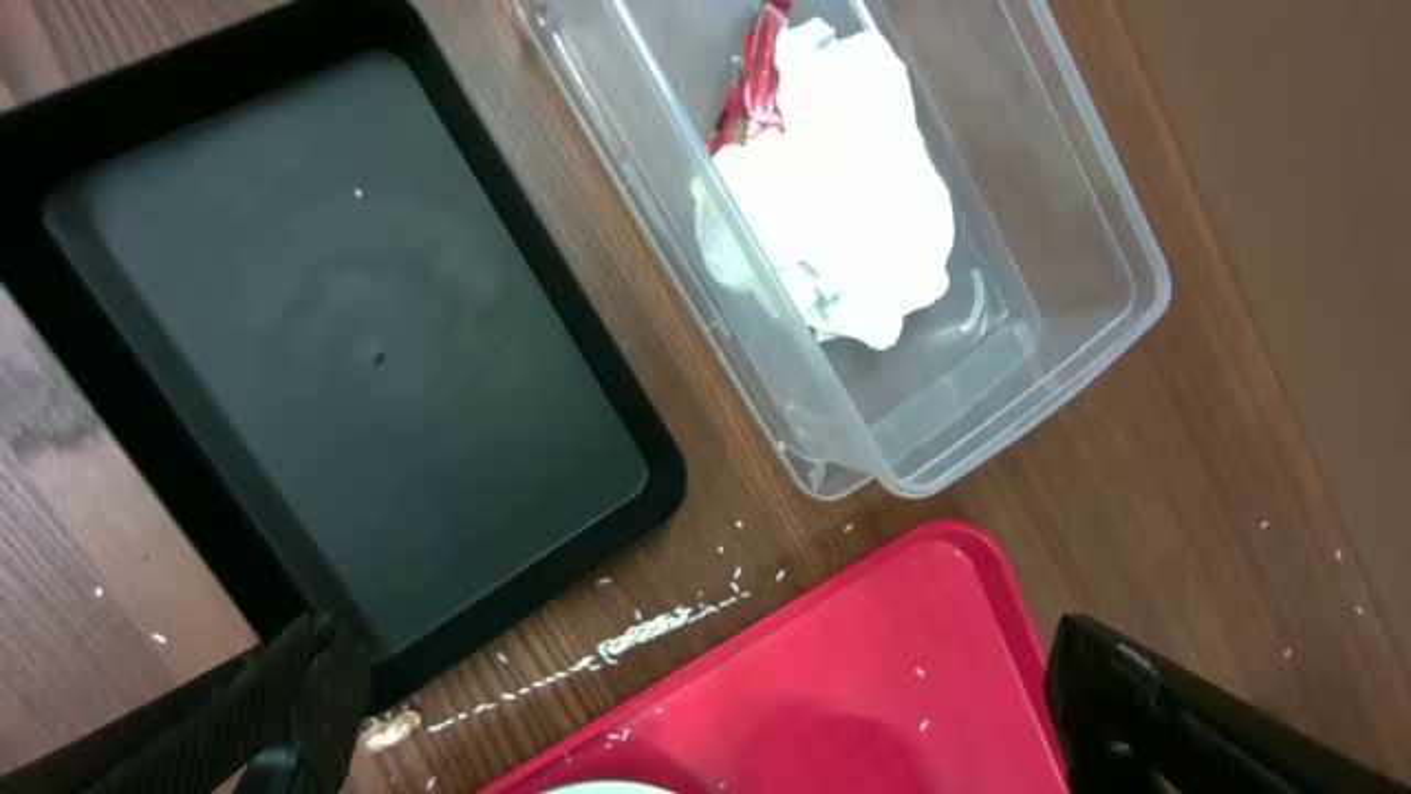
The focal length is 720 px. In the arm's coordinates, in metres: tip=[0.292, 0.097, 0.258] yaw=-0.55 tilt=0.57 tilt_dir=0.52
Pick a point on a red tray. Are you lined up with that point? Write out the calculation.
Red tray: at (874, 693)
Going straight down, the gripper lands at: (539, 486)
Gap right in the picture ≈ 0.187 m
Gap up in the picture ≈ -0.120 m
Picture right, in the arm's axes = (cos(yaw), sin(yaw)) = (cos(-0.55), sin(-0.55)) = (0.853, -0.523)
Picture up, in the arm's axes = (-sin(yaw), cos(yaw)) = (0.523, 0.853)
Move = gap right × picture right + gap up × picture up = 0.187 × (0.853, -0.523) + (-0.120) × (0.523, 0.853) = (0.097, -0.200) m
Goal = tip + move = (0.292, 0.097) + (0.097, -0.200) = (0.389, -0.103) m
Length of the move = √(0.097² + (-0.200)²) = 0.222 m
Lined up (within 0.02 m)? 0.222 ≥ 0.02, so no
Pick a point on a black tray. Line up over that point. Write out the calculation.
Black tray: at (375, 409)
Going straight down, the gripper lands at: (539, 486)
Gap right in the picture ≈ -0.075 m
Gap up in the picture ≈ 0.037 m
Picture right, in the arm's axes = (cos(yaw), sin(yaw)) = (cos(-0.55), sin(-0.55)) = (0.853, -0.523)
Picture up, in the arm's axes = (-sin(yaw), cos(yaw)) = (0.523, 0.853)
Move = gap right × picture right + gap up × picture up = -0.075 × (0.853, -0.523) + 0.037 × (0.523, 0.853) = (-0.045, 0.071) m
Goal = tip + move = (0.292, 0.097) + (-0.045, 0.071) = (0.247, 0.168) m
Length of the move = √((-0.045)² + 0.071²) = 0.084 m
Lined up to begin with (within 0.02 m)? 0.084 ≥ 0.02, so no
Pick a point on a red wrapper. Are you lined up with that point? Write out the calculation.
Red wrapper: at (752, 113)
Going straight down, the gripper lands at: (539, 486)
Gap right in the picture ≈ 0.099 m
Gap up in the picture ≈ 0.189 m
Picture right, in the arm's axes = (cos(yaw), sin(yaw)) = (cos(-0.55), sin(-0.55)) = (0.853, -0.523)
Picture up, in the arm's axes = (-sin(yaw), cos(yaw)) = (0.523, 0.853)
Move = gap right × picture right + gap up × picture up = 0.099 × (0.853, -0.523) + 0.189 × (0.523, 0.853) = (0.183, 0.109) m
Goal = tip + move = (0.292, 0.097) + (0.183, 0.109) = (0.475, 0.206) m
Length of the move = √(0.183² + 0.109²) = 0.213 m
Lined up (within 0.02 m)? 0.213 ≥ 0.02, so no
